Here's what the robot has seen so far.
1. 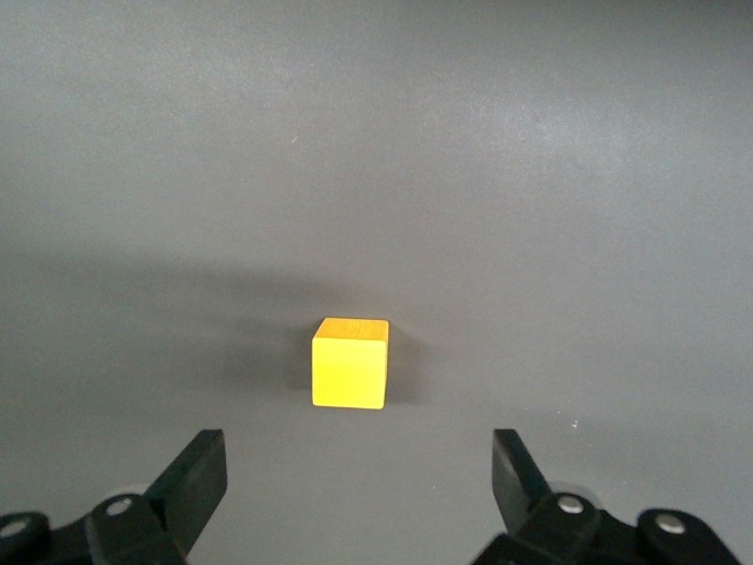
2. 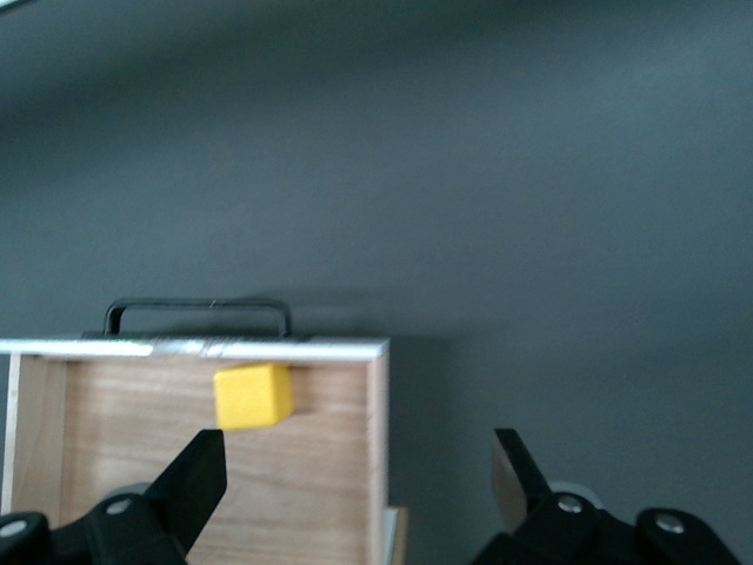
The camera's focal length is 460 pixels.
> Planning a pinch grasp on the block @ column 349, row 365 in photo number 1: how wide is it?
It's about 5.2 cm across.
